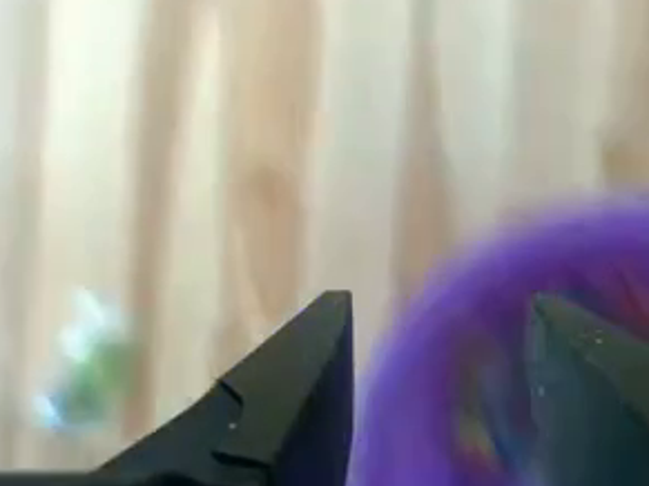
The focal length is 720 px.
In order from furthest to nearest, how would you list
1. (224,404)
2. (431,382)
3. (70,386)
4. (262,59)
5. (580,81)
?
(70,386), (262,59), (580,81), (431,382), (224,404)

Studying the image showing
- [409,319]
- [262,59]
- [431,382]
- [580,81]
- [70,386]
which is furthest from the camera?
[70,386]

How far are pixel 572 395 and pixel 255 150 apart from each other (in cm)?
27.4

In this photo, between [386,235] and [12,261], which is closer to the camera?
[386,235]

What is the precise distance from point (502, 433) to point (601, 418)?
23.4 centimetres

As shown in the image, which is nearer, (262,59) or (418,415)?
(418,415)

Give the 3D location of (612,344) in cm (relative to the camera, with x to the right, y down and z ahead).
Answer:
(3.5, 1.2, 8.5)

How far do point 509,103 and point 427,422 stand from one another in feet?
0.492

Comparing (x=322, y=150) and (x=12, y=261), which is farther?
(x=12, y=261)

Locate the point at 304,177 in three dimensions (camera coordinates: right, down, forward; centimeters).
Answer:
(-0.9, -3.1, 34.2)

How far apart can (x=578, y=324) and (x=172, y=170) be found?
0.934 feet

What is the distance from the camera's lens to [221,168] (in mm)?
349

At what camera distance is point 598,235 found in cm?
19.4

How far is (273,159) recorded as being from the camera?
0.344 metres

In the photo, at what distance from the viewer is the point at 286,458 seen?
0.064 metres

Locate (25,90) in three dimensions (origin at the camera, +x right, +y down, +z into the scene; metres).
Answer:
(-0.147, -0.076, 0.363)

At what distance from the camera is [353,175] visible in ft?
1.109

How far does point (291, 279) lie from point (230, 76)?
101 mm

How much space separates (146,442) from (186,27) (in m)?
0.310

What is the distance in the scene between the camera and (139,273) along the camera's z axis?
0.360 m

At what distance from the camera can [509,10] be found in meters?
0.319

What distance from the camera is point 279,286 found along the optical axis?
348 millimetres

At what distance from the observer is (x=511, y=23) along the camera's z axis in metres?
0.319
